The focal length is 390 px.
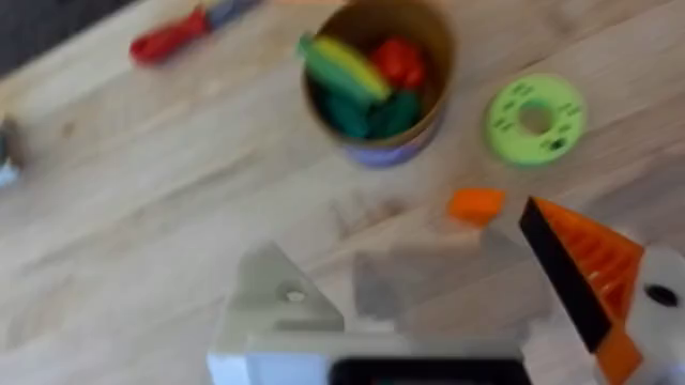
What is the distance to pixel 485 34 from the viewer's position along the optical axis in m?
0.431

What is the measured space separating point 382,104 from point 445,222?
14.1 cm

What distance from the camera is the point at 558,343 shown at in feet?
1.201

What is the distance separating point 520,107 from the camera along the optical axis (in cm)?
39.3

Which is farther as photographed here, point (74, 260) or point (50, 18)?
point (50, 18)

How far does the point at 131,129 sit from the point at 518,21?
488 millimetres

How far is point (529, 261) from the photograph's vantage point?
0.385m

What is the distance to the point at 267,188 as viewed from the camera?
0.457 m

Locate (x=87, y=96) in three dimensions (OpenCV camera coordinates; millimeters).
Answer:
(-347, -137, 536)

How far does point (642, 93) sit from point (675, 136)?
0.051 metres

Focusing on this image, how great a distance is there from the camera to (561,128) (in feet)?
1.251

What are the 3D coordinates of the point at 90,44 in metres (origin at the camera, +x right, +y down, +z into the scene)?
(-0.352, -0.215, 0.550)

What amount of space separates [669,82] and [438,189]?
0.246 m

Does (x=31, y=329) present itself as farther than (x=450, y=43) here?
Yes

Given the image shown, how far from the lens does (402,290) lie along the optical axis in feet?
1.325

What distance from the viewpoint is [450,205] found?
37.1 cm

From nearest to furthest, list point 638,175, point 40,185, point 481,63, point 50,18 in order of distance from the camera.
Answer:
point 638,175
point 481,63
point 40,185
point 50,18

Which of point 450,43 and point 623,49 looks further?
point 623,49

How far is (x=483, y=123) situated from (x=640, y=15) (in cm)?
18.9

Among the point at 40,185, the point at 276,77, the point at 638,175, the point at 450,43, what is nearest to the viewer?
the point at 450,43

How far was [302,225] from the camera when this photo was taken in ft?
1.443

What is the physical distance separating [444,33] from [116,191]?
1.419 feet

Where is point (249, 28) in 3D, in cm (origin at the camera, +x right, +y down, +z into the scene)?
(-11.4, -21.5, 49.8)
